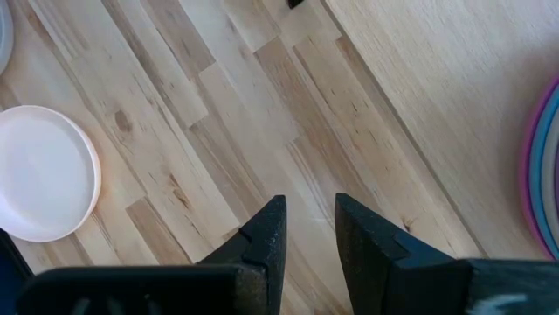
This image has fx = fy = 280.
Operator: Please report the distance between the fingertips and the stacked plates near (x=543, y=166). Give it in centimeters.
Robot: 14cm
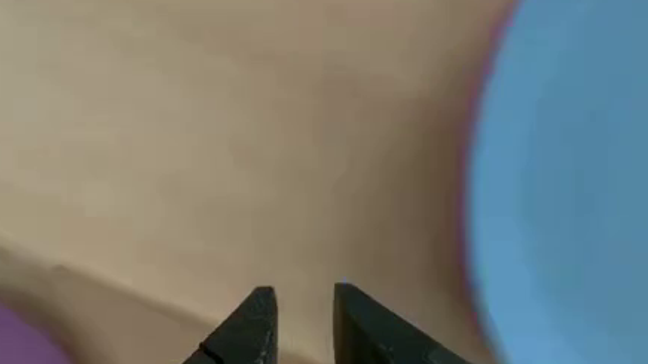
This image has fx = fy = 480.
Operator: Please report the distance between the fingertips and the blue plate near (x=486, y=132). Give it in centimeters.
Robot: 7cm
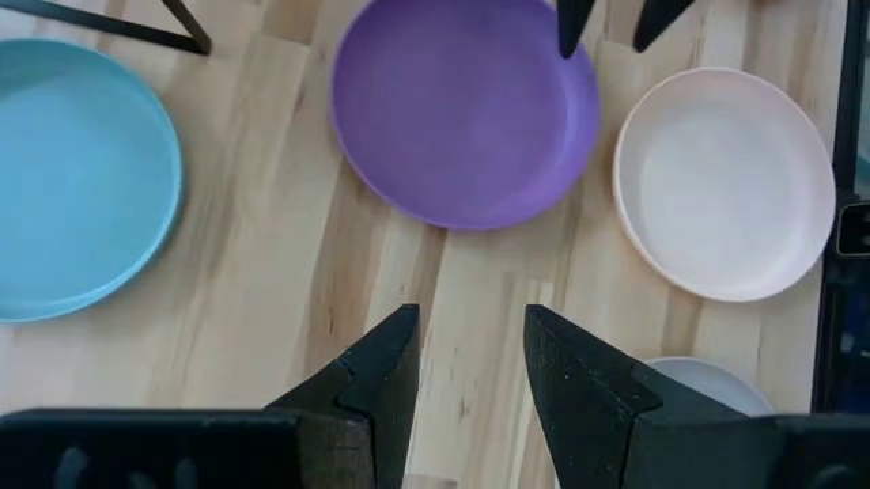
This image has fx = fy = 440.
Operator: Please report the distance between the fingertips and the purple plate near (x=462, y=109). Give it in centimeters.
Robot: 26cm
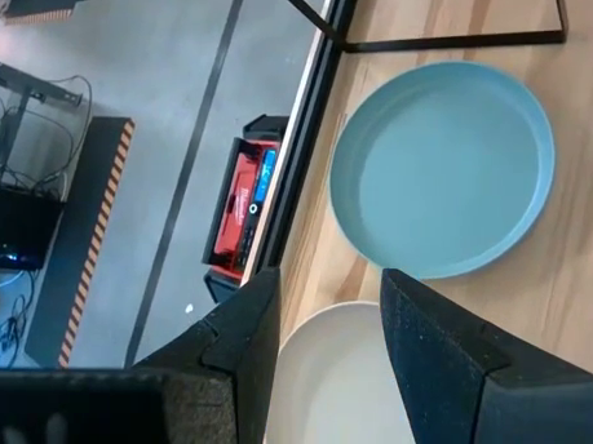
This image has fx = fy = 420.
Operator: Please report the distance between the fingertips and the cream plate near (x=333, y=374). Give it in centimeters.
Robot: 30cm
